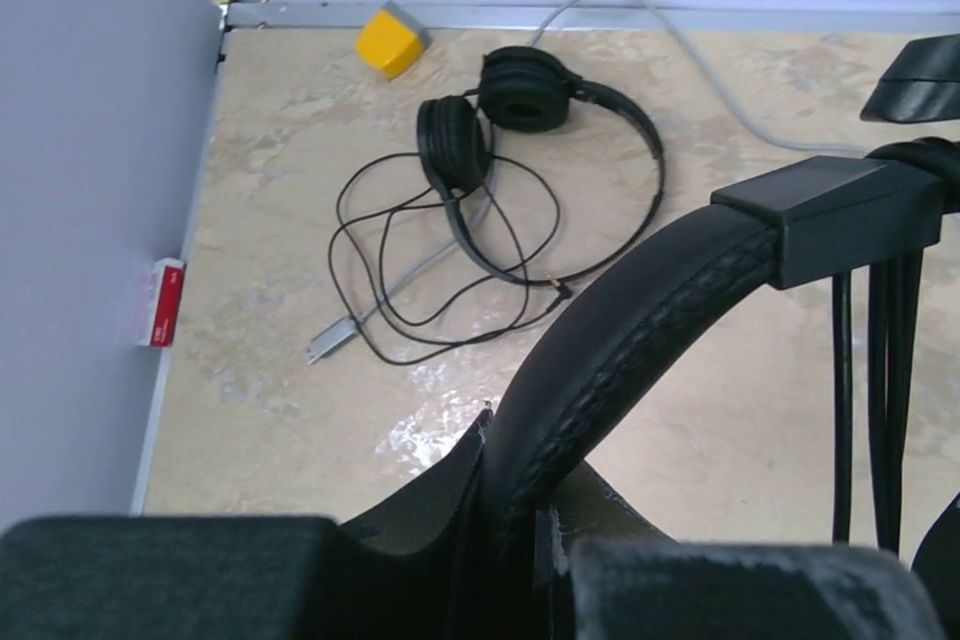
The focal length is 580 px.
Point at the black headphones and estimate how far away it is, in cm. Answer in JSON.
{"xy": [526, 90], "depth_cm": 39.7}
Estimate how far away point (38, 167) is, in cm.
39.0
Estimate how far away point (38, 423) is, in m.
0.405
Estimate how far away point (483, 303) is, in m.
0.440
